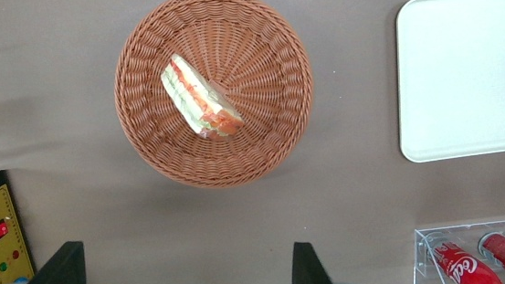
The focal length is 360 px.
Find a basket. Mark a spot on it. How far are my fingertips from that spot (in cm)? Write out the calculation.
Where the fingertips would meet: pixel (191, 247), depth ≈ 16.3 cm
Basket: pixel (148, 125), depth ≈ 56.5 cm
Ahead = object depth − fingertip depth = 56.5 − 16.3 = 40.2 cm
Right of the fingertips ≈ -9.9 cm
Down from the fingertips ≈ -6.7 cm
Total distance = √(ahead² + right² + down²) = √(40.2² + (-9.9)² + (-6.7)²) = 41.9 cm
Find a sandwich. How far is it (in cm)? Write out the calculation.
Location: (201, 97)
Edge pixels: (182, 115), (211, 87)
Size in the image = √((211 − 182)² + (115 − 87)²) = 40 px
Physical size ≈ 5.7 cm
Distance = focal length × physical size / size in the image = 360 × 5.7 / 40 = 51.3 cm
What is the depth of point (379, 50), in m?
0.57
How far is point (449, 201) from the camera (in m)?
0.62
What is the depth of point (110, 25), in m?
0.56
